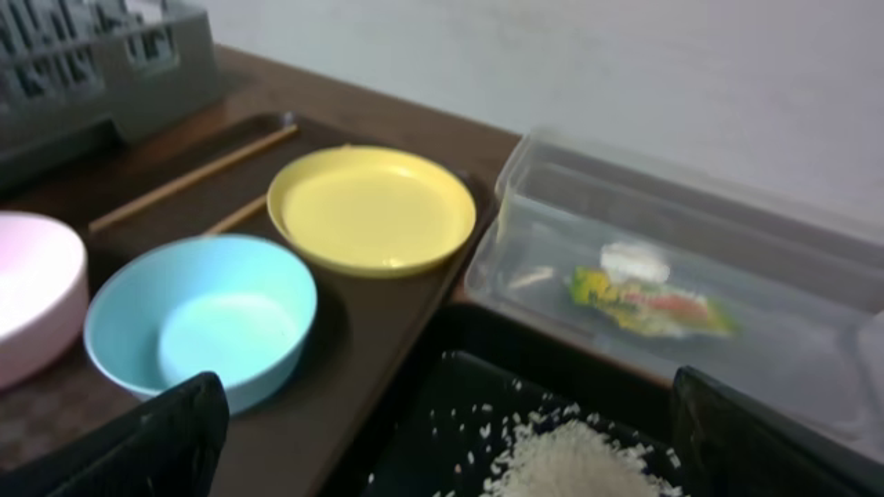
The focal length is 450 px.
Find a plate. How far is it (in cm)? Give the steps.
Position in the image: (373, 209)
Opposite edges: (270, 211), (475, 211)
Size in the image = 475 - 270 = 205 px
Real size ≈ 18.0 cm
Depth = focal length * real size / size in the image = 450 * 18.0 / 205 = 39.5 cm
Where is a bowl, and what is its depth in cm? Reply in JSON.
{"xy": [207, 305], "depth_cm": 30.1}
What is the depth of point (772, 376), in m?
0.327
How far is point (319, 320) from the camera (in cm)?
31.4
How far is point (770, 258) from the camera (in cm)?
37.0
